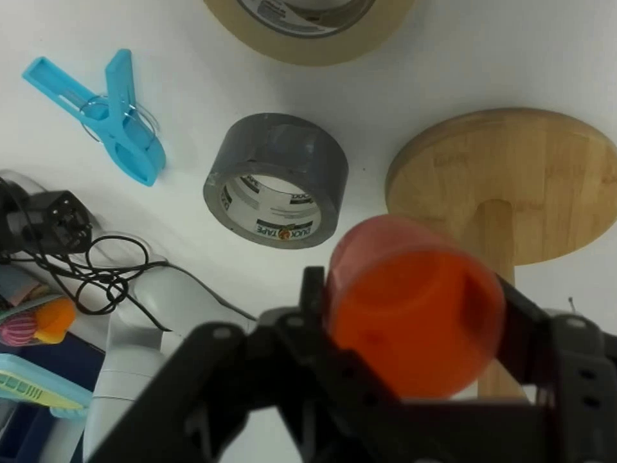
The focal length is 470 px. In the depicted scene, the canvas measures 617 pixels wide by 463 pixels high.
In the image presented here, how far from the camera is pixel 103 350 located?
0.903 meters

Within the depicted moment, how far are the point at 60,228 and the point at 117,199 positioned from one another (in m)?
0.061

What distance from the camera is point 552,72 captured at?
10.48 inches

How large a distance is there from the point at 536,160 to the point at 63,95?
0.327 m

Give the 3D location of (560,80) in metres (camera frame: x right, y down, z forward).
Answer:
(0.143, -0.086, 0.269)

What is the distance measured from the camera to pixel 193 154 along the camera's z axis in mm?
386

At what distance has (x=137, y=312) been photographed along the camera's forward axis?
0.533m

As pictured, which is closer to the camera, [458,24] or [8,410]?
[458,24]

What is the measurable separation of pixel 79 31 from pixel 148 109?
0.219 feet

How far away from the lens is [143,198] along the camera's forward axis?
1.499ft

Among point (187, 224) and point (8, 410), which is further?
point (8, 410)

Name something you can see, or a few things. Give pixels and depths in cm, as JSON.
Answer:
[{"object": "cup", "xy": [418, 322], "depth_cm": 17.0}, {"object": "blue clip", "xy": [119, 123], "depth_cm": 34.1}, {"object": "grey tape roll", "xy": [281, 147], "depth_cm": 31.0}]

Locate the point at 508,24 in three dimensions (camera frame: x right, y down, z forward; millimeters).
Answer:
(105, -110, 250)

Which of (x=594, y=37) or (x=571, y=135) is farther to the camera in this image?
(x=571, y=135)

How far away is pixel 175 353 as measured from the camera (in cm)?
11.0

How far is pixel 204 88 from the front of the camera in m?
0.329

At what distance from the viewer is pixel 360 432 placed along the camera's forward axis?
79mm

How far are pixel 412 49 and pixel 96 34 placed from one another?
20.5 centimetres
